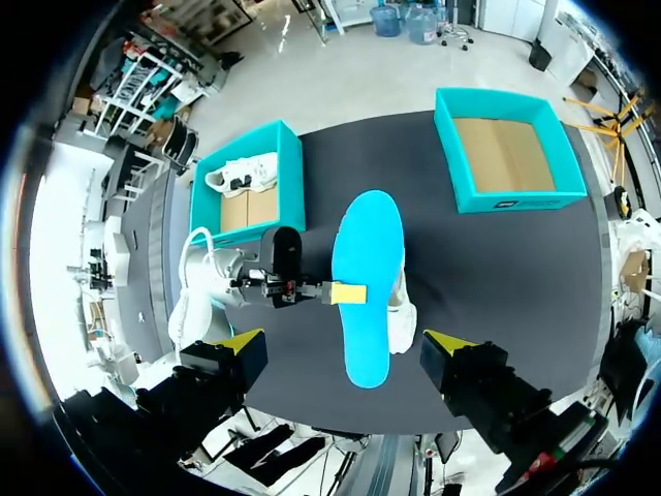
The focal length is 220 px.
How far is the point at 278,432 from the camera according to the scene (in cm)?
122.4

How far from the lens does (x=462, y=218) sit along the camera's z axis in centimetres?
48.3

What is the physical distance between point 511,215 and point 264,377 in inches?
36.14

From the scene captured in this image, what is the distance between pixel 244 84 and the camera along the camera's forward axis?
1.82 meters

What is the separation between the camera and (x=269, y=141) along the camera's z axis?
0.56 m

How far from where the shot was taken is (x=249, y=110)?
5.679 ft

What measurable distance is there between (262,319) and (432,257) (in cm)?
53.5

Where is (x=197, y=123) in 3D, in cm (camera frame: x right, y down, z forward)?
(-199.0, -177.6, 203.5)

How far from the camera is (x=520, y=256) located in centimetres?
43.1

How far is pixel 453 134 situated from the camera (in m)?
0.37

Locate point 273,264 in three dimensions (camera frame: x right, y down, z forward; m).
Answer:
(-0.091, 0.012, 0.268)

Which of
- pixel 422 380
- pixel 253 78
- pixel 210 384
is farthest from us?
pixel 253 78

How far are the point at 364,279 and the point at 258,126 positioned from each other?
204.2 centimetres

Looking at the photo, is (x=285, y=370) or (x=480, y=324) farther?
(x=285, y=370)

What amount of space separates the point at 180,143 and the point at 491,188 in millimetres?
1715

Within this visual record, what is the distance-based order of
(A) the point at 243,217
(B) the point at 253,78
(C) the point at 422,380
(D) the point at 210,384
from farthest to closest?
(B) the point at 253,78 > (A) the point at 243,217 > (C) the point at 422,380 > (D) the point at 210,384

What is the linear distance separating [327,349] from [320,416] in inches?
10.73

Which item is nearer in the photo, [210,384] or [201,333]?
[210,384]

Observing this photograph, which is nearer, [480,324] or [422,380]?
[480,324]

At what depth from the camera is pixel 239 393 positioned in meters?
0.07

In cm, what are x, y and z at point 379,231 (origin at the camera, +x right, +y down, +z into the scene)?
(4.3, -2.8, 26.5)

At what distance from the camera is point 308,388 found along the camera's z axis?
1.927 ft

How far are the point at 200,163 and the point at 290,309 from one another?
58.7cm
